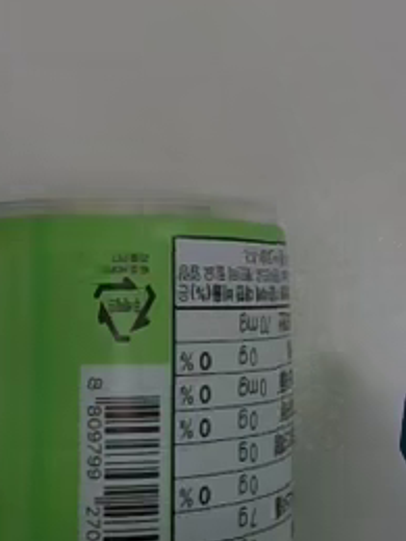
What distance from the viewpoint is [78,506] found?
112 mm

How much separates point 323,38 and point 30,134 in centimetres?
6.6

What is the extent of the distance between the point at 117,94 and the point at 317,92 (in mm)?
42

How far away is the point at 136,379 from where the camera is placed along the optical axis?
11.3cm

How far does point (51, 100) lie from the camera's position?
0.174 meters

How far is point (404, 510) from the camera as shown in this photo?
0.550 feet

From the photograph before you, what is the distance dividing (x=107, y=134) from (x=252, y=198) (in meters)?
0.034

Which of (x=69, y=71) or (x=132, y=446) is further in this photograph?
(x=69, y=71)

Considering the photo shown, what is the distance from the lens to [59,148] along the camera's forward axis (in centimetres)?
17.4

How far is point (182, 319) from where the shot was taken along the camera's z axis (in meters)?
0.115

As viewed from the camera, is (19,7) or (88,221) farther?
(19,7)

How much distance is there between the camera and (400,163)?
0.169m

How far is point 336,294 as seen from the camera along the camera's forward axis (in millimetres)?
169

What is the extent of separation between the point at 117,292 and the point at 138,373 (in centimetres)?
1.1

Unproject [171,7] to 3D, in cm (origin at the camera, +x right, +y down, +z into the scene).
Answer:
(-0.7, -5.7, 17.3)

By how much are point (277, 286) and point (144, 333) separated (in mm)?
27

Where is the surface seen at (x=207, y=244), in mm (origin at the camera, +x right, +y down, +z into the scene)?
(0, -4, 118)

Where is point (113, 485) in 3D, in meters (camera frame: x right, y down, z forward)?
(-0.012, 0.029, 0.112)

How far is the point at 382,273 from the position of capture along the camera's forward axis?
0.169 m

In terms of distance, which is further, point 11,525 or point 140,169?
point 140,169

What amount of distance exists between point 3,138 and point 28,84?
0.52 inches
